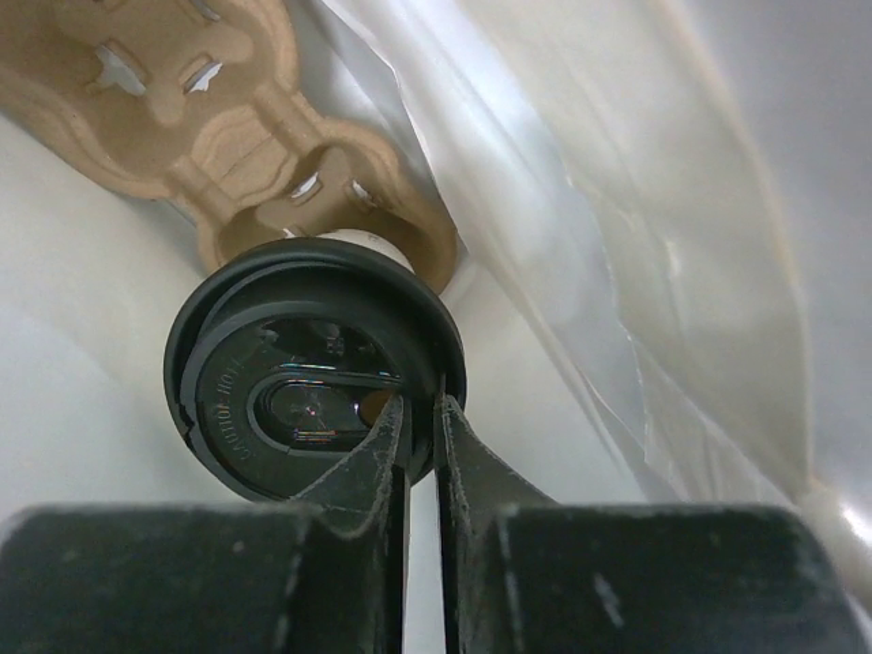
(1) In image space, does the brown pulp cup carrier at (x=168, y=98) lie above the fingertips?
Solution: yes
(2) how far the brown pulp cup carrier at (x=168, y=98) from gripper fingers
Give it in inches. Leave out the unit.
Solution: 7.1
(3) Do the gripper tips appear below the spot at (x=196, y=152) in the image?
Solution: yes
